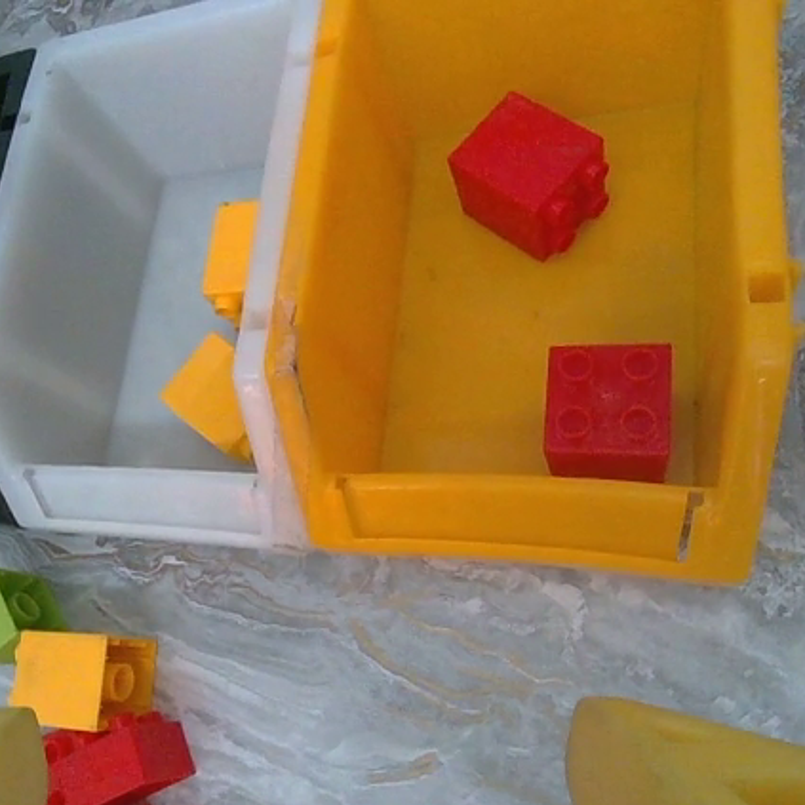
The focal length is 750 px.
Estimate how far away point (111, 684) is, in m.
0.257
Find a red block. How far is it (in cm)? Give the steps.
Pixel: (530, 172)
Endpoints: (471, 134), (597, 216)
Size in pixels = sqrt((597 - 471)^2 + (216 - 134)^2) = 150 px
Actual size: about 5.1 cm
Depth = focal length * actual size / size in pixels = 750 * 5.1 / 150 = 25.5 cm
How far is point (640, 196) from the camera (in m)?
0.250
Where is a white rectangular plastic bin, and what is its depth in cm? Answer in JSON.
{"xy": [157, 118], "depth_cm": 30.0}
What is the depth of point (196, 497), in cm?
24.3
